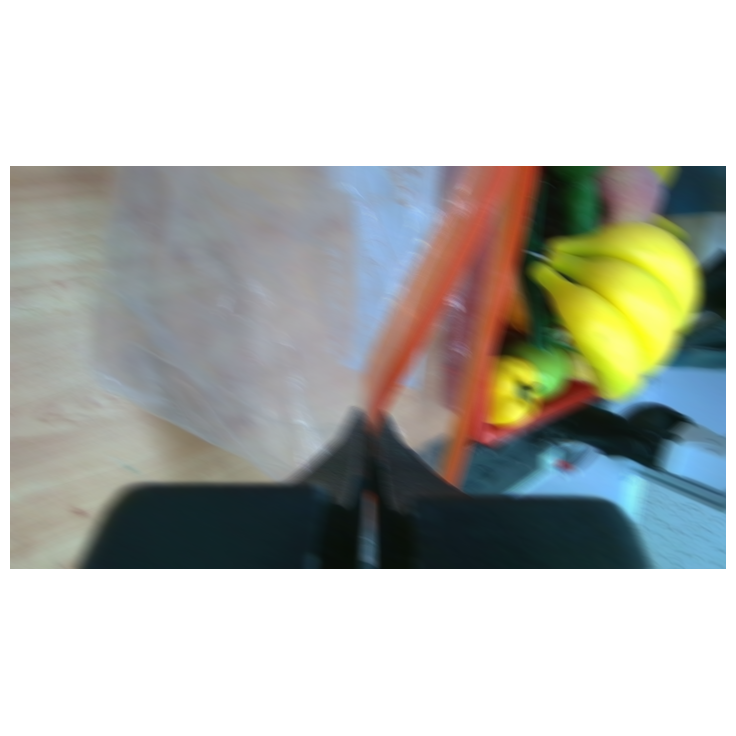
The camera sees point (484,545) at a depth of 3.0 centimeters.
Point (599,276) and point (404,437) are 25.5 centimeters apart.
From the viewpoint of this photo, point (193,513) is 3.2 centimeters away.
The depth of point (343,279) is 33.9 centimeters.
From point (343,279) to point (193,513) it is 32.3 centimeters.
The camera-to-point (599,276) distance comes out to 28.8 centimeters.
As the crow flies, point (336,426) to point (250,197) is 22.2 centimeters.
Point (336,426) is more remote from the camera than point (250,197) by 9.5 centimeters.
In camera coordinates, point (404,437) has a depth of 42.9 centimeters.
